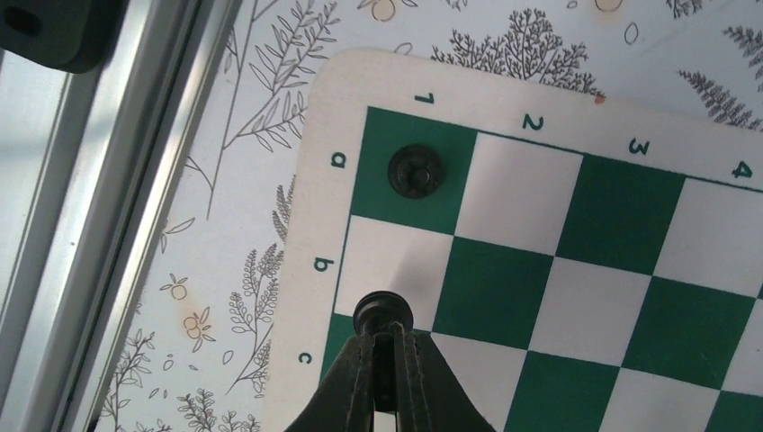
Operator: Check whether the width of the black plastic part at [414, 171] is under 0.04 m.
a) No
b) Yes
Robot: b
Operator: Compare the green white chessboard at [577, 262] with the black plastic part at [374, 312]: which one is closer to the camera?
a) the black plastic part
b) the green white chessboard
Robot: a
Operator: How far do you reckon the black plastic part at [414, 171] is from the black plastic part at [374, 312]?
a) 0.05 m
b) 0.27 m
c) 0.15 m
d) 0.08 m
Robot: a
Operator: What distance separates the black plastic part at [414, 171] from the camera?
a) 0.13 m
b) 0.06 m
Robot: a
